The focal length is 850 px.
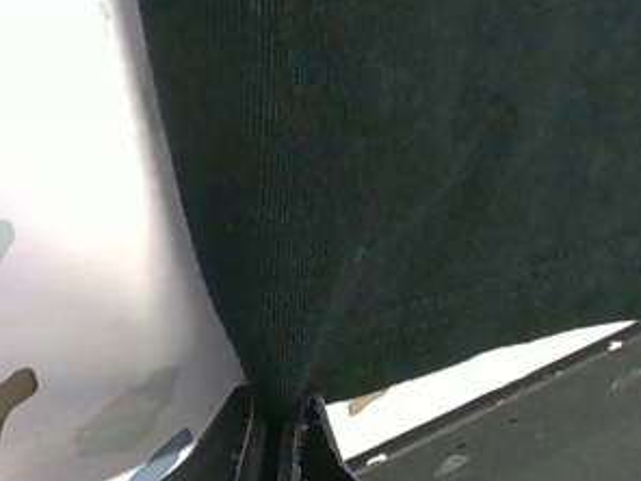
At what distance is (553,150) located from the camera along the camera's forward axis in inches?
5.61

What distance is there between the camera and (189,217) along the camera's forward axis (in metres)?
0.119

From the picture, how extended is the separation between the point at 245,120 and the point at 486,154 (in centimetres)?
4.3

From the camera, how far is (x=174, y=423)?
0.469 feet

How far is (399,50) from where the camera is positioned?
0.117m

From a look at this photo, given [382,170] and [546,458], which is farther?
[546,458]

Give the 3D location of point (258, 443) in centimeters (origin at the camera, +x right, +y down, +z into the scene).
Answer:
(-0.8, 2.7, 11.3)

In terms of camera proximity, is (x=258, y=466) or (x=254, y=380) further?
(x=254, y=380)

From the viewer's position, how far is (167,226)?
0.121m

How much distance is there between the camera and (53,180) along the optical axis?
0.355ft

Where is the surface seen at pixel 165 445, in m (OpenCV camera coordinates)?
(-0.027, 0.035, 0.145)

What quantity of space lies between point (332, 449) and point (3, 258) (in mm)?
50

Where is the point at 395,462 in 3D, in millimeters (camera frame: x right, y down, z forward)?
(16, 48, 179)

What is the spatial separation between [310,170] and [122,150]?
0.086 feet

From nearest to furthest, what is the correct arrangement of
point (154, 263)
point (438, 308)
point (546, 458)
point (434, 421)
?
point (154, 263), point (438, 308), point (434, 421), point (546, 458)

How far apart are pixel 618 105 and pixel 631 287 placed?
1.72 inches

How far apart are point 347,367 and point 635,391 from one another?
103mm

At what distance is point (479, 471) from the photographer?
0.649ft

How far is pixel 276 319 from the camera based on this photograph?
0.428 ft

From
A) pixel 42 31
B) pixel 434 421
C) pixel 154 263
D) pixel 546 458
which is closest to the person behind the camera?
pixel 42 31

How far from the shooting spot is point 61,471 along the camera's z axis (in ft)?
0.447

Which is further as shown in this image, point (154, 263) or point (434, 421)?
point (434, 421)

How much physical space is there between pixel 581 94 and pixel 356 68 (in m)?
0.045
